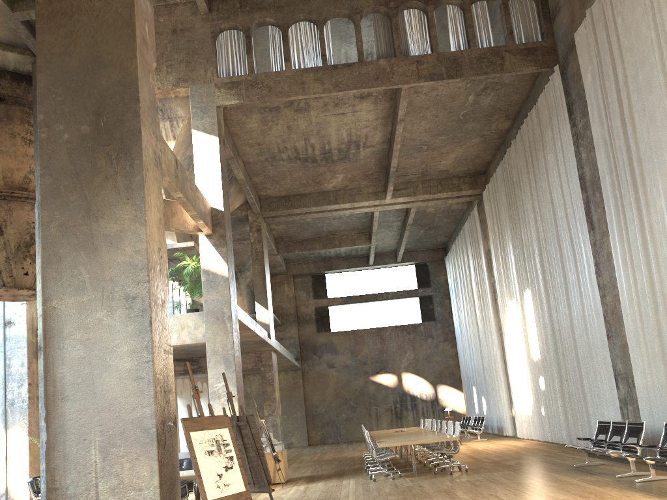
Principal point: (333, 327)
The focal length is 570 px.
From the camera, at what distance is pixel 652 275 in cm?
990

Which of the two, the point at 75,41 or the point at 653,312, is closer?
the point at 75,41

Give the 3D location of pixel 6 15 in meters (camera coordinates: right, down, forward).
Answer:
(-3.74, -3.58, 6.56)

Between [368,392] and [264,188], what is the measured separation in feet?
42.3

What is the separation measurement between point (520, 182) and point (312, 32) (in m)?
6.99

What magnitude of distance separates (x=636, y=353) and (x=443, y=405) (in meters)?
18.4

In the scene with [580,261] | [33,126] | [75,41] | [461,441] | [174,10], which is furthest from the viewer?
[461,441]

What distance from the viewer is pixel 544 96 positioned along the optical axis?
13.8 m

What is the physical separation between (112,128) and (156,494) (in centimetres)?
373

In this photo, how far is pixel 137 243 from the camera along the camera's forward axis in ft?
18.8

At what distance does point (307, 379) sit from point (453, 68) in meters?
18.5

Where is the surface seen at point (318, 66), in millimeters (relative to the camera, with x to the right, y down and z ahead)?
(-343, -6104, 13398)

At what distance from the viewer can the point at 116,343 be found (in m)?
5.60

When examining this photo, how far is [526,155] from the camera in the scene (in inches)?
612

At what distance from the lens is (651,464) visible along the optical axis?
8425 mm

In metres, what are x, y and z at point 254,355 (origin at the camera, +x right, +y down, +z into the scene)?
(-2.74, 0.96, 19.82)

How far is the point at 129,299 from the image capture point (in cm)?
566

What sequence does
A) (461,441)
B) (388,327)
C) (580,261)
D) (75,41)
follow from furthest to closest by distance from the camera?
1. (388,327)
2. (461,441)
3. (580,261)
4. (75,41)

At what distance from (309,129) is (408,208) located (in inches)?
295

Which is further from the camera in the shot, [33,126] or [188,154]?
[188,154]

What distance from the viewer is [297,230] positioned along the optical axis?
80.7 ft

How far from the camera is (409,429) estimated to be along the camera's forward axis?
17.4 meters
